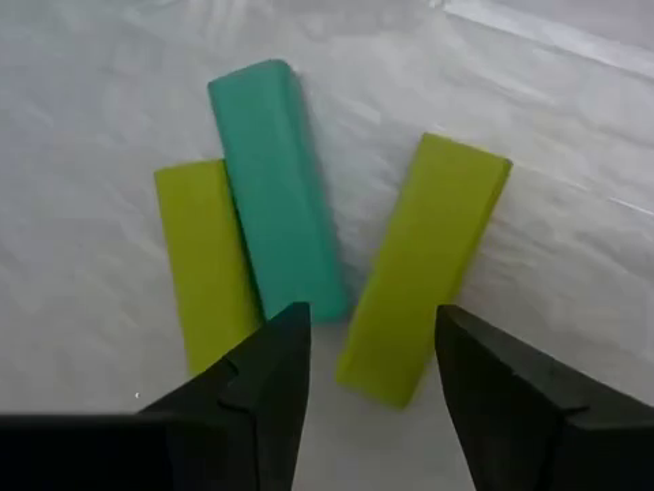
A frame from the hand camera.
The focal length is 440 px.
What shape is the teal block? A long rectangular block
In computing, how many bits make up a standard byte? Eight bits
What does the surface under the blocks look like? It is a pale, greyish-white surface that looks like wrinkled, shiny plastic.
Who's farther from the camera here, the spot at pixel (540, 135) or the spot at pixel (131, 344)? the spot at pixel (131, 344)
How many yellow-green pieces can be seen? There are two yellow-green pieces.
